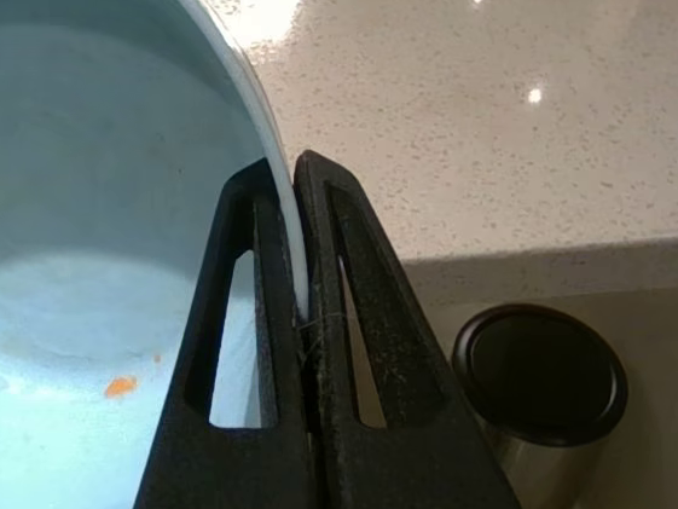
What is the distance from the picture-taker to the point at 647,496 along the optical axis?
102.1cm

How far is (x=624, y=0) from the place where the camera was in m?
0.544

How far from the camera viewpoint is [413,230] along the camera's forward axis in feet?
1.258

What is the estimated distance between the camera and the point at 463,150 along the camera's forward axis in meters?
0.426

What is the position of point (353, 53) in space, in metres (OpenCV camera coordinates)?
(0.007, -0.124, 0.482)

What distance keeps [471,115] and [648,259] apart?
0.119m

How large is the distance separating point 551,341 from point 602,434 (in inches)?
5.10

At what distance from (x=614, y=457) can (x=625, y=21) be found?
0.713 m

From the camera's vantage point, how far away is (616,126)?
1.480 feet

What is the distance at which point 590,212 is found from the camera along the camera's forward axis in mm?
402

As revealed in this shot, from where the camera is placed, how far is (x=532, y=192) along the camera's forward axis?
40.8 cm

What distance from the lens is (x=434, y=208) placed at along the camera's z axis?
0.394m

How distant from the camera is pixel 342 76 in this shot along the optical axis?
46.5 centimetres

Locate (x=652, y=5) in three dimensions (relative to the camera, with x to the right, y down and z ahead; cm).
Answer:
(20.4, -16.6, 54.1)

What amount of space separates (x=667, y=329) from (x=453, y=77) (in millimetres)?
583

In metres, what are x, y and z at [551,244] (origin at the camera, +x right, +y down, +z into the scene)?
(0.098, -0.005, 0.384)
